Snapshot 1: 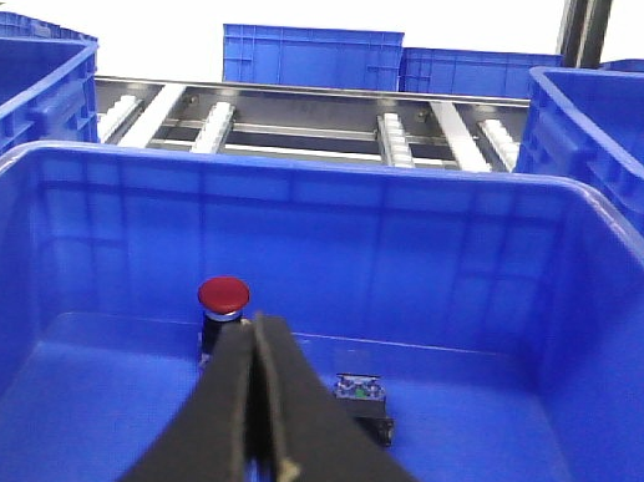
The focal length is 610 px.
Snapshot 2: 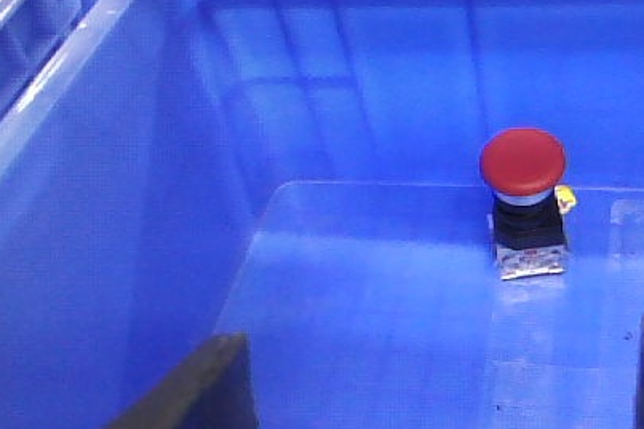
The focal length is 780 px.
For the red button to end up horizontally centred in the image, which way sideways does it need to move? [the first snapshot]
Right

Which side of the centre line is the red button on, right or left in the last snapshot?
Right

